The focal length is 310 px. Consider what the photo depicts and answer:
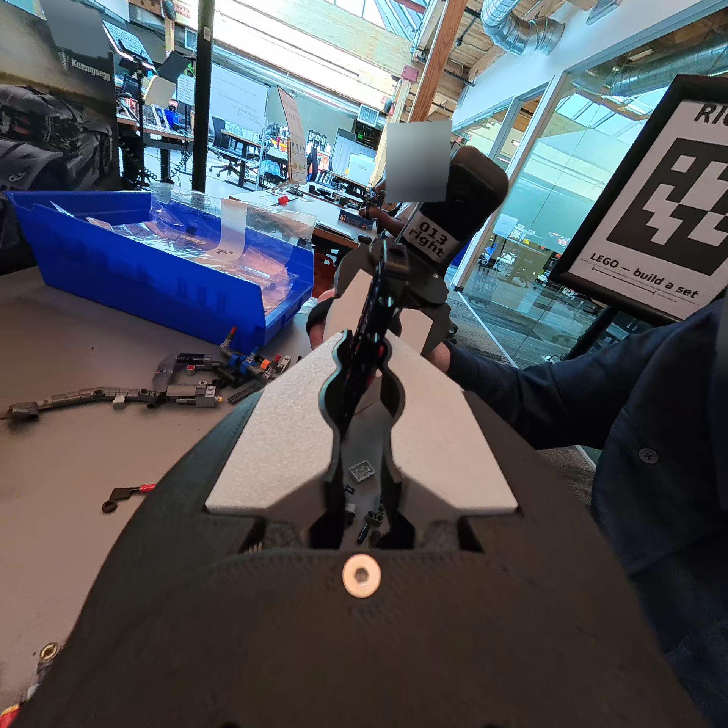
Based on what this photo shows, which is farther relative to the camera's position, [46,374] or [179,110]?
[179,110]

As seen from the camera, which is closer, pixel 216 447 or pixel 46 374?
pixel 216 447

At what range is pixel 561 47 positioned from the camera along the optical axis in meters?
3.220

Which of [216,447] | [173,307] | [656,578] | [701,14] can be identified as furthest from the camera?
[701,14]

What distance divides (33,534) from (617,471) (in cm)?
46.7

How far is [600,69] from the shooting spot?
319.2cm

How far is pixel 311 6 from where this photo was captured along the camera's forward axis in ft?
15.690

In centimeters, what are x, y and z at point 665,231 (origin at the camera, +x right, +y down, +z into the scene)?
(47.8, -21.0, 48.5)

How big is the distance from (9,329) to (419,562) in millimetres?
444

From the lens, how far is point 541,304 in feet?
13.673

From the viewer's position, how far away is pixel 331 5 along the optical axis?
4798 millimetres

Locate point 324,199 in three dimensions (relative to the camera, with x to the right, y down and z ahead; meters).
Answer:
(-0.319, -1.327, 2.460)

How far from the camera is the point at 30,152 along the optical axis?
14.08 inches

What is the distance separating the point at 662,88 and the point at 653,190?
407.0 centimetres

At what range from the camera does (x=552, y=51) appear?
3371 millimetres

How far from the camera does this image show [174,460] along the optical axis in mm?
247

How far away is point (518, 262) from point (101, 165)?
4.594 metres

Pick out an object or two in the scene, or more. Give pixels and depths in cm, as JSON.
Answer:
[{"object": "blue bin", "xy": [157, 275], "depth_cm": 34.3}, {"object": "framed sign", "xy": [669, 204], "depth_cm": 47.5}]
